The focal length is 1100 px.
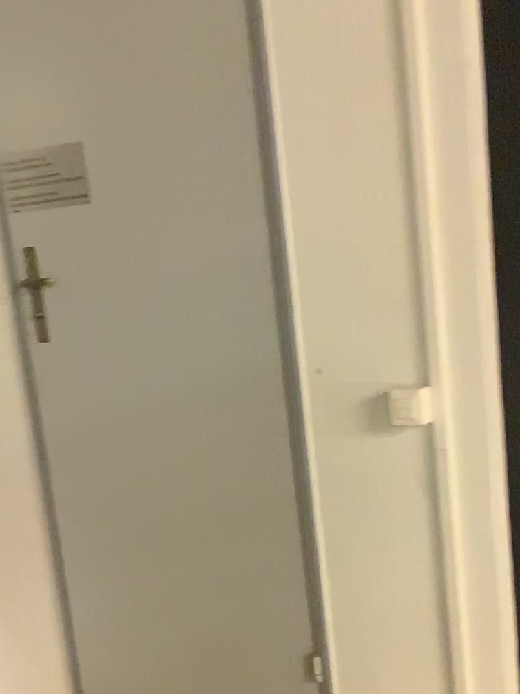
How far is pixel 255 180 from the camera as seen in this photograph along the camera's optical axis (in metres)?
2.25

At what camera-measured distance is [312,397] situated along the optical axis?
7.49 feet

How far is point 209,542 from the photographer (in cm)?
250

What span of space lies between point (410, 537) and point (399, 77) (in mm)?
883

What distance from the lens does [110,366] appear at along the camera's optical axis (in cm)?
259

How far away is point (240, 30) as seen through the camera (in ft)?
7.26

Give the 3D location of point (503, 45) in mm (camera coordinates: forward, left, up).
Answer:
(1935, -416, 511)

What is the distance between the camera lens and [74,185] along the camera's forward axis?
2555mm

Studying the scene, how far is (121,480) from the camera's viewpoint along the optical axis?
2.63 metres

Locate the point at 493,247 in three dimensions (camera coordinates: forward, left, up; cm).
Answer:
(200, -42, 18)

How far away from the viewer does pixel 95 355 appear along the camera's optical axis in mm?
2614

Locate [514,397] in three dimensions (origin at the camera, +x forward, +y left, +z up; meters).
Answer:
(2.03, -0.47, -0.09)

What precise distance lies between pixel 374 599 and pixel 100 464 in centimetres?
78

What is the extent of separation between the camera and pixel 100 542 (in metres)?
2.71
